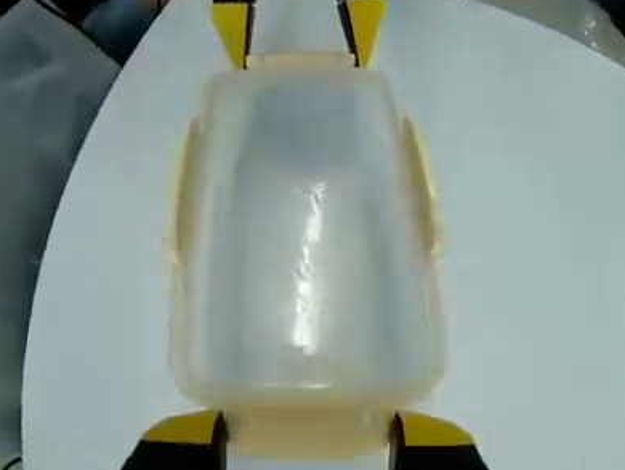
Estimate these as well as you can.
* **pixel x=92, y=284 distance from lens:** 22.3cm
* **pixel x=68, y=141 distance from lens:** 29.6cm
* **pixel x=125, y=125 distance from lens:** 28.5cm
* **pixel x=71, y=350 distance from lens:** 20.3cm
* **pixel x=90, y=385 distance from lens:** 19.3cm
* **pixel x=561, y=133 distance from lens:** 30.0cm
